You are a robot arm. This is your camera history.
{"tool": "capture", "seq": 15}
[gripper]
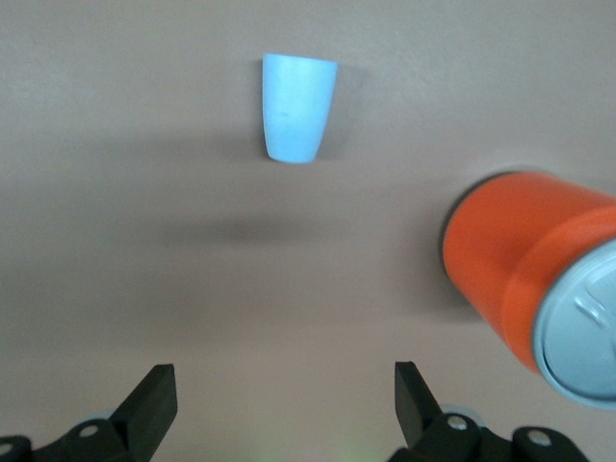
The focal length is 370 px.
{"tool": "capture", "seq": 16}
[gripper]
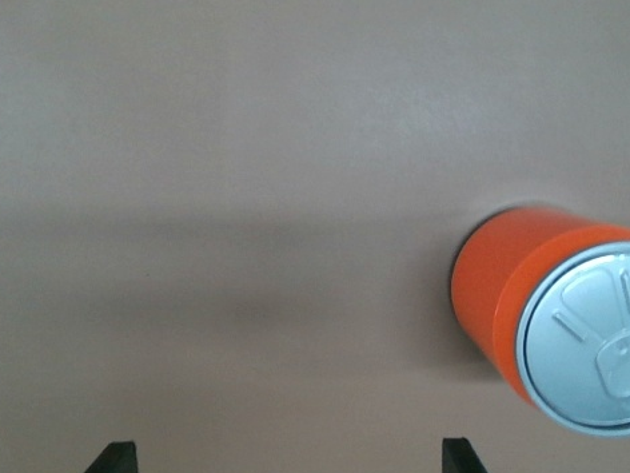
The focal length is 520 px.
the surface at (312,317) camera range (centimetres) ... 62.6
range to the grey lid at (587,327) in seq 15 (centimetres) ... 29.8
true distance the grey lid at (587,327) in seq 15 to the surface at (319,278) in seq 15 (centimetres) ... 29.7
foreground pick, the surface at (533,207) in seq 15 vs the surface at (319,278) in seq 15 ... surface at (533,207) in seq 15
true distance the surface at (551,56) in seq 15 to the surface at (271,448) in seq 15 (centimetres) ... 67.5
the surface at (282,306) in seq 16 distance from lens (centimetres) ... 62.4
